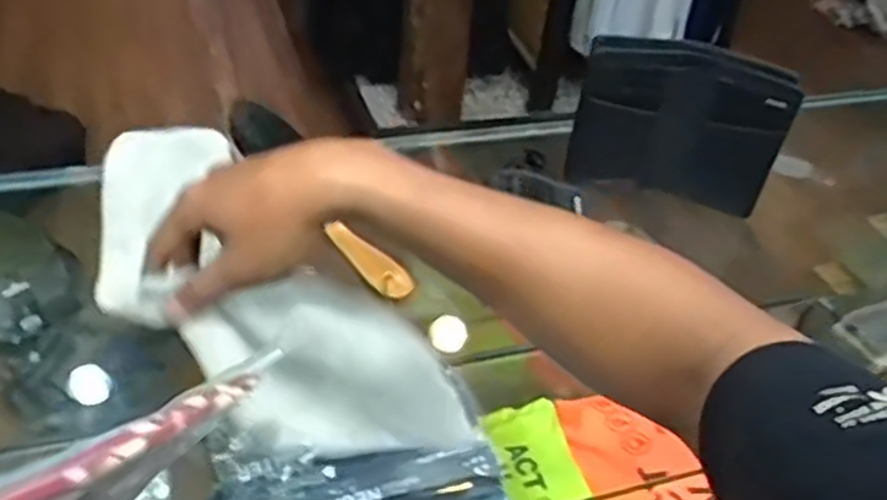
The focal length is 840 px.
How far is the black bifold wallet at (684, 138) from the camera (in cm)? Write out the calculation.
Edges: (579, 99), (783, 141)
Real span ≈ 17.5 cm
Span in pixels = √((783 - 579)² + (141 - 99)²) = 208 px
Depth = focal length · real span / span in pixels = 840 · 17.5 / 208 = 70.7 cm
